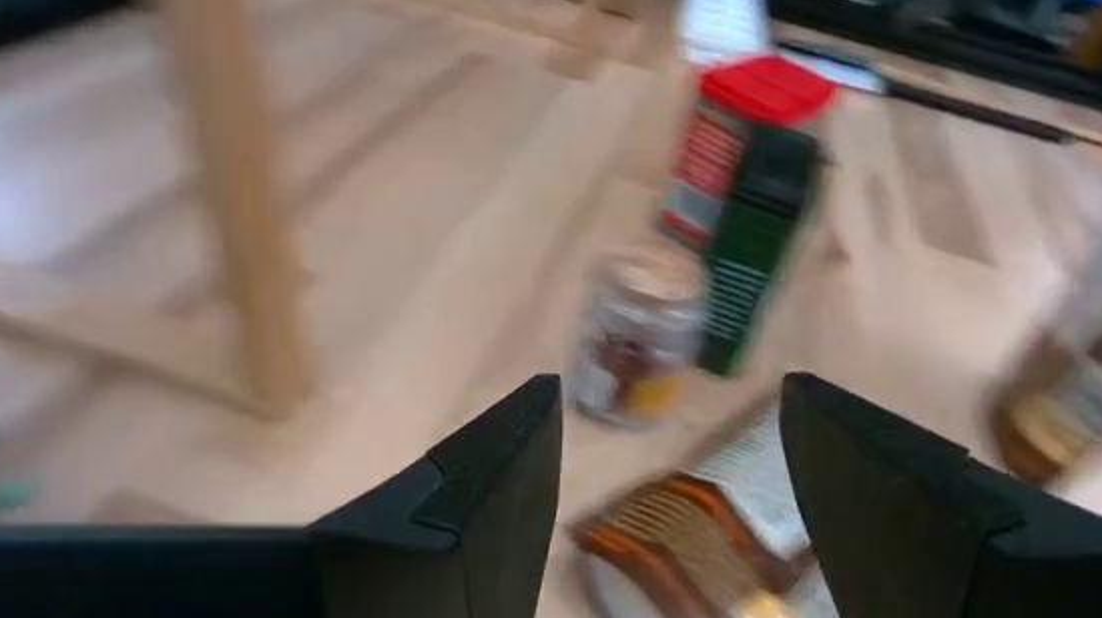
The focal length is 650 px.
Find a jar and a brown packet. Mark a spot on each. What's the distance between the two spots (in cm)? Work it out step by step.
Jar: at (643, 318), depth ≈ 19.9 cm
Brown packet: at (697, 542), depth ≈ 17.8 cm
Gap in the image plane ≈ 6.2 cm
Depth gap = 19.9 - 17.8 = 2.1 cm
Distance = √(gap in the image plane² + depth gap²) = √(6.2² + 2.1²) = 6.5 cm
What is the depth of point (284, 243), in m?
0.172
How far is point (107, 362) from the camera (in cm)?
20.6
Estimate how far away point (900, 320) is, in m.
0.308
